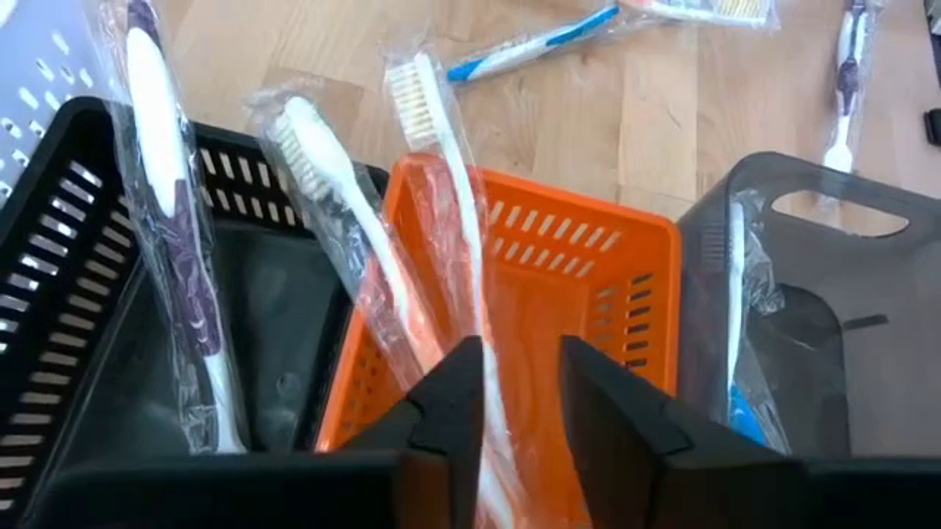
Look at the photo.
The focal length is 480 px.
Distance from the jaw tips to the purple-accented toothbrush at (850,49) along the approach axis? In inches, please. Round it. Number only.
10
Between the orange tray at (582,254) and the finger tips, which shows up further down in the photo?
the finger tips
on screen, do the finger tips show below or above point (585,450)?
above
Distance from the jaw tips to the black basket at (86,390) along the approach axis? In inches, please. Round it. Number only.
2
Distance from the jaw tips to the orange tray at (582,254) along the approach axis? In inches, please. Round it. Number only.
4
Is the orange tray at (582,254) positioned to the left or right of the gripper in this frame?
right
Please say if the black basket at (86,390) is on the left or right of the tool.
left
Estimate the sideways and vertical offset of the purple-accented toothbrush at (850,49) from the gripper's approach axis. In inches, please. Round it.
9 to the right, then 3 up
